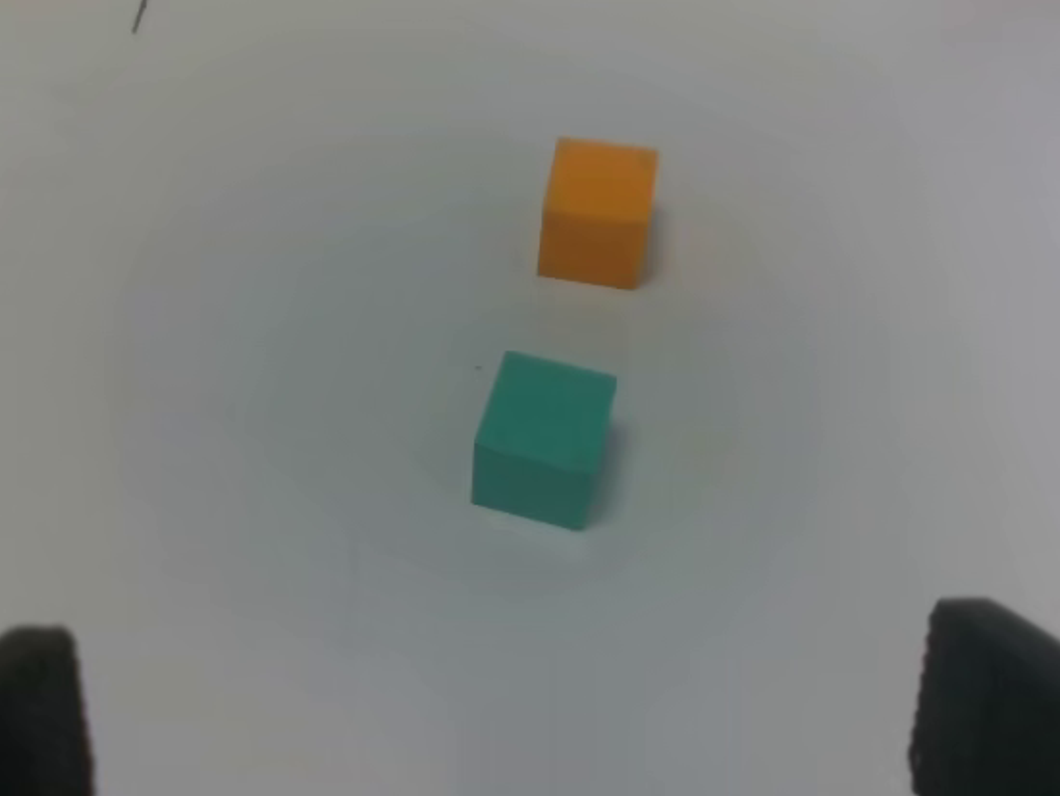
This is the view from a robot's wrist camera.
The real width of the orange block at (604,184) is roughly 0.041m.
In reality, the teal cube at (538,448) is 0.042m wide.
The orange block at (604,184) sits 0.450m from the camera.
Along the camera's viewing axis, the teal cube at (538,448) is 0.378m out.
